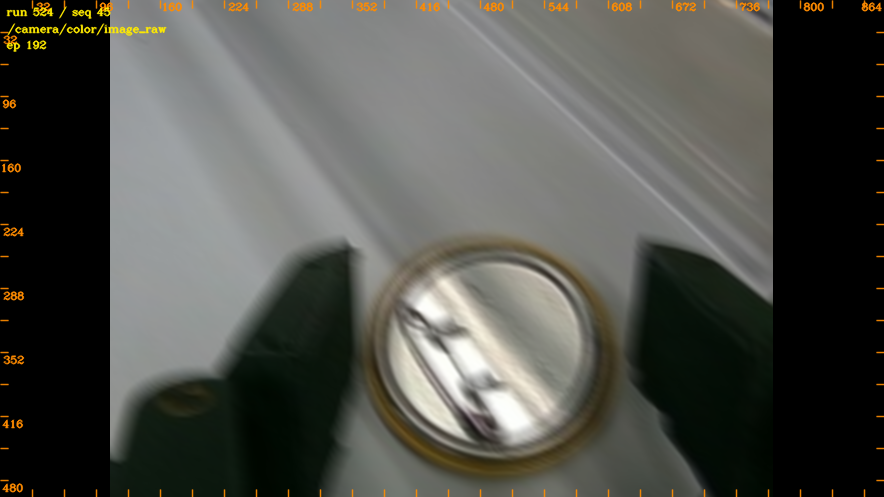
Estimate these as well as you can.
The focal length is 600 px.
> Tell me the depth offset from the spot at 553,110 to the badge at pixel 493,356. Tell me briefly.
Close to -1.2in.
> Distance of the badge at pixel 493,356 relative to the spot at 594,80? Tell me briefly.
My estimate is 2.9in.
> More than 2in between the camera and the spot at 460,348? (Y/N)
Y
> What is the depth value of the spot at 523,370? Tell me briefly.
Around 4.1in.
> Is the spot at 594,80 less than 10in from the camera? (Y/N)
Y
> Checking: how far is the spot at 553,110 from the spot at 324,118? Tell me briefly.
roughly 2.1in
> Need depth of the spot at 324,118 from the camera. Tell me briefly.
The spot at 324,118 sits about 5.5in away.
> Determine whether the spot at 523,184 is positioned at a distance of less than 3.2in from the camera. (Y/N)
N
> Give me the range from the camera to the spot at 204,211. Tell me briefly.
I'd say 5.0in.
